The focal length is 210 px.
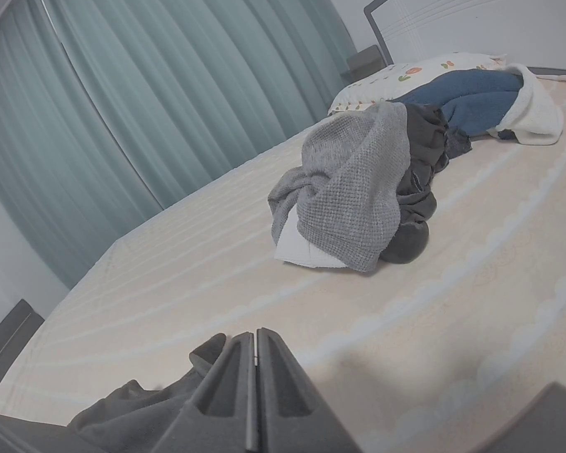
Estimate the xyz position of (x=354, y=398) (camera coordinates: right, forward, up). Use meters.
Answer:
(0.050, 0.117, -0.110)

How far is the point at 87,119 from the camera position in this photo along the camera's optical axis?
39.93 inches

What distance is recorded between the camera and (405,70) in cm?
53.3

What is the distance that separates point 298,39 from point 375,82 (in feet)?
2.711

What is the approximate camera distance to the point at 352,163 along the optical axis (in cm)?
17.9

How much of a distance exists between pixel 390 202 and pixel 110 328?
1.576ft

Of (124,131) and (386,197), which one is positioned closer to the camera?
(386,197)

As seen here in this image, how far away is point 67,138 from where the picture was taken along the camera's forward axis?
3.352 ft

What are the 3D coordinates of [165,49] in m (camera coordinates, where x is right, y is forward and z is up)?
(-0.682, 0.953, 1.093)

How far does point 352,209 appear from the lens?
0.175 meters

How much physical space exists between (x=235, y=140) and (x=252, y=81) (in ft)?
1.273

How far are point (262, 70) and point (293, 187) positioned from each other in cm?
122.6

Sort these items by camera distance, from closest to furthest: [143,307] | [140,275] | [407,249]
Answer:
[407,249] < [143,307] < [140,275]

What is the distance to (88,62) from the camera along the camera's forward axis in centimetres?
83.9

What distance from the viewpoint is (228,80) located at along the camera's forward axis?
112.7cm

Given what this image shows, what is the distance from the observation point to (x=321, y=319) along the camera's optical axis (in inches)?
7.08

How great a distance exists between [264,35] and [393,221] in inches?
57.01

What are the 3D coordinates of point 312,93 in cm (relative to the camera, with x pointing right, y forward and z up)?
(21.3, 128.1, 86.2)

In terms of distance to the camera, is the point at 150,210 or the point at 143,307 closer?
the point at 143,307

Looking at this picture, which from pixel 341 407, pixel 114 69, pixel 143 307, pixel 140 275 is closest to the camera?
pixel 341 407

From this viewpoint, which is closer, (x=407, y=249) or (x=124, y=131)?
(x=407, y=249)

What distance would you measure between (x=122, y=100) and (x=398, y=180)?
160.2cm

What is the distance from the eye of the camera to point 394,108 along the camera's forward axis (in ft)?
0.716
